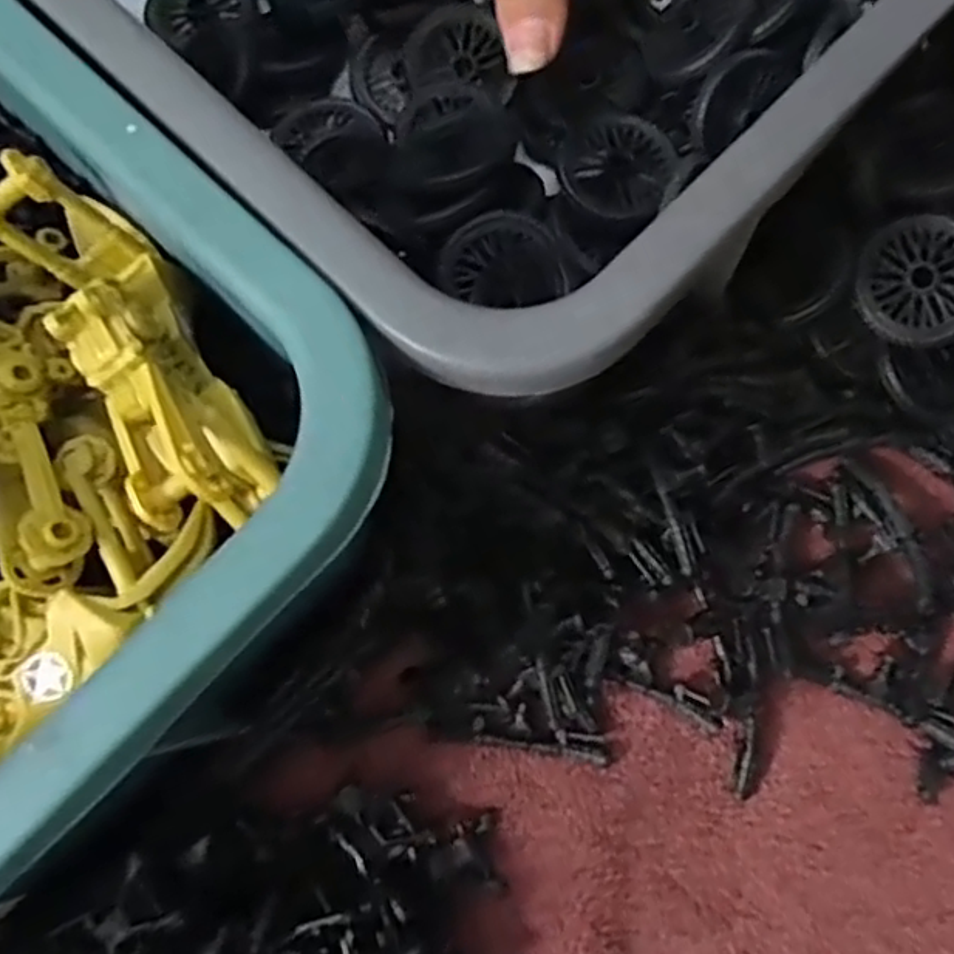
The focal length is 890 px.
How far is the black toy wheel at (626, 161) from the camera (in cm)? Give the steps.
Opposite edges: (556, 164), (681, 164)
Real size ≈ 3.8 cm
Size in pixels = 681 - 556 = 125 px
Distance = focal length * real size / size in pixels = 890 * 3.8 / 125 = 27.1 cm
